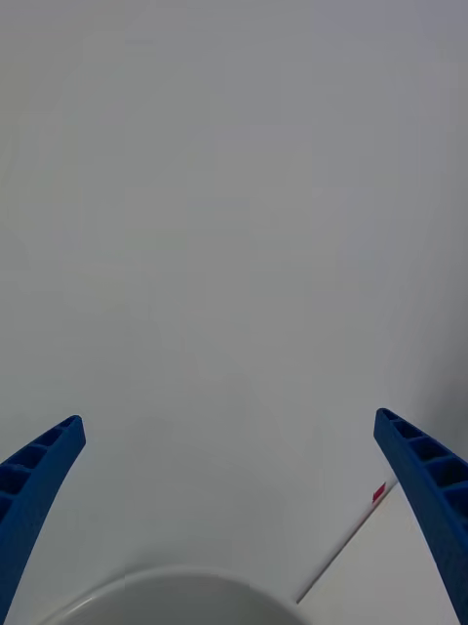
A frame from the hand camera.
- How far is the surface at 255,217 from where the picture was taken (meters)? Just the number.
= 0.268
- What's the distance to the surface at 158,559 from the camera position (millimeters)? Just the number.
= 272
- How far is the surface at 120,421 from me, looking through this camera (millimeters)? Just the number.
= 222
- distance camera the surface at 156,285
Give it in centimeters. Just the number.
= 22.0
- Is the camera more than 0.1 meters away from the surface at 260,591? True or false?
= True.
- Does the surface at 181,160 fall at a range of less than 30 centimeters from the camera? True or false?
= True.
